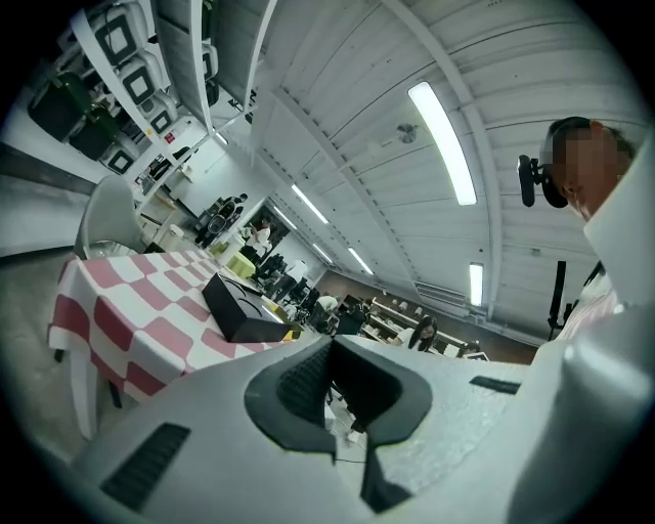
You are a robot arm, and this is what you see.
- the point at column 308, row 175 depth estimate: 347 cm
- the point at column 422, row 304 observed depth: 426 cm
- estimated 3D distance, the point at column 422, row 304 to the point at column 293, row 185: 493 cm
- the point at column 282, row 229 distance from viewpoint: 490 cm
